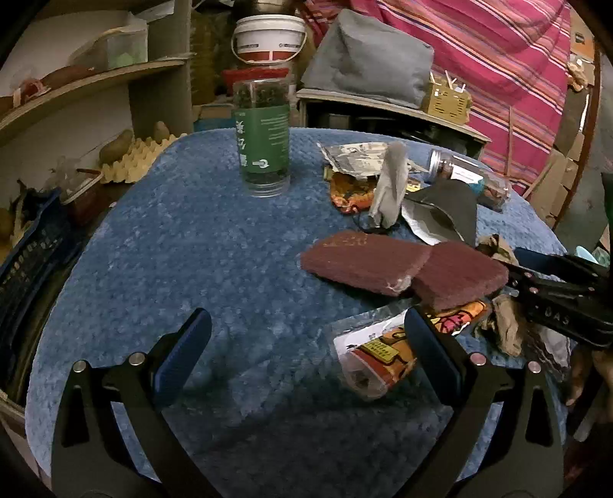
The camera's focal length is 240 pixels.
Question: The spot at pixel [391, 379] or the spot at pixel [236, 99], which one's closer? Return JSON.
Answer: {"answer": "spot at pixel [391, 379]"}

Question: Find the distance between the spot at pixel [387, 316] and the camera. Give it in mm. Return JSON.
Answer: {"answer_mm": 136}

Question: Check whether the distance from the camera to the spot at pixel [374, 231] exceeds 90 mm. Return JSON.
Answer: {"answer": true}

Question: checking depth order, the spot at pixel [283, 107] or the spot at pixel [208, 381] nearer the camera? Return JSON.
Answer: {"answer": "spot at pixel [208, 381]"}

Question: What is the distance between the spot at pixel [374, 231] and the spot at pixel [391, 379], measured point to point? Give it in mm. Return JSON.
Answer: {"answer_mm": 141}

